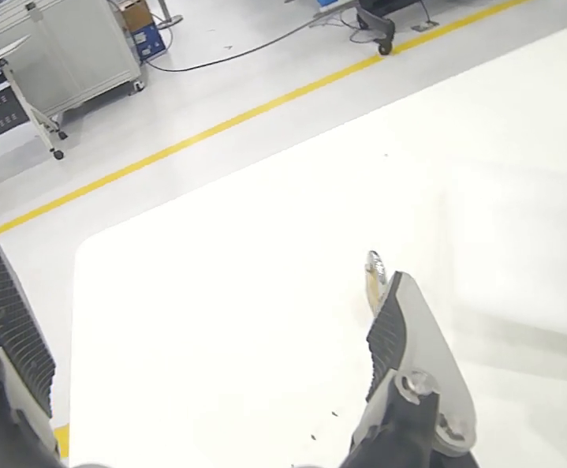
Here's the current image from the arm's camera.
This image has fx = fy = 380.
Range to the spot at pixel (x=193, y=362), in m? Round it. 0.33 metres
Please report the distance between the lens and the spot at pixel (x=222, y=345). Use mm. 338 millimetres
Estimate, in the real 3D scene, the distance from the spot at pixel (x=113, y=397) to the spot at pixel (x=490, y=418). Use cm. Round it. 30 centimetres
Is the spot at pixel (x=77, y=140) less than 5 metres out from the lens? yes
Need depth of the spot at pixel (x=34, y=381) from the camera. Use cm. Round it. 8 centimetres
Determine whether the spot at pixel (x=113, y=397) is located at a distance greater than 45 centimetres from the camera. no
